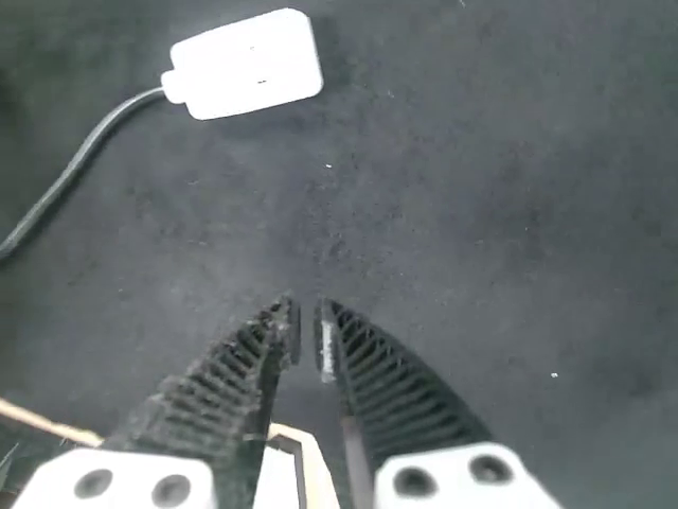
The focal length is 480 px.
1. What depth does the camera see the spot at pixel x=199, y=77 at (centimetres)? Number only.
18.0
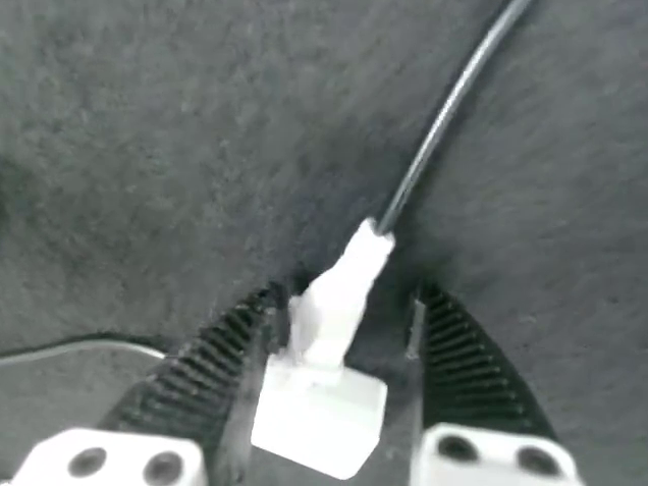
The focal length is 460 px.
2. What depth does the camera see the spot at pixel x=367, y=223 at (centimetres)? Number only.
11.2
